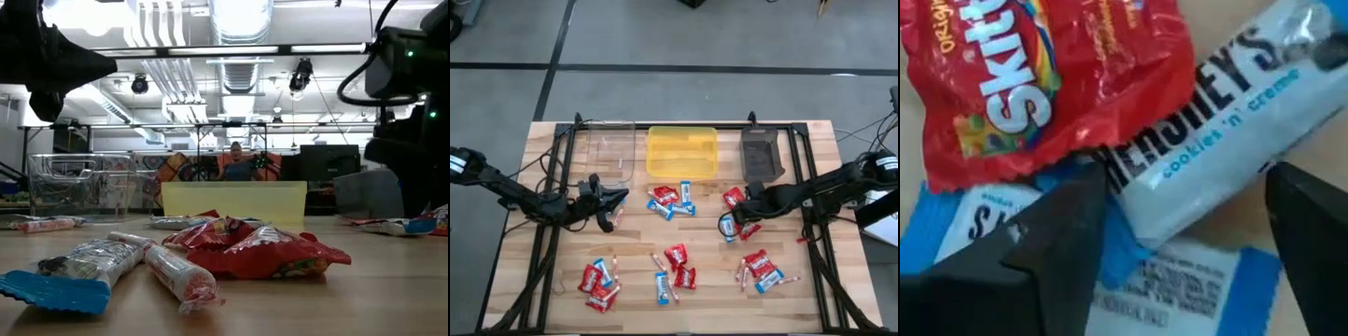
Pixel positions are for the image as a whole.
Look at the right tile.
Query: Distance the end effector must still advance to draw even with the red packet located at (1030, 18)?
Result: 1.2 cm.
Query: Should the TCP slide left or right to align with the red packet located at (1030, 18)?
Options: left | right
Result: left
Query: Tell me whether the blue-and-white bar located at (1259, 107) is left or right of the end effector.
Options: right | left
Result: right
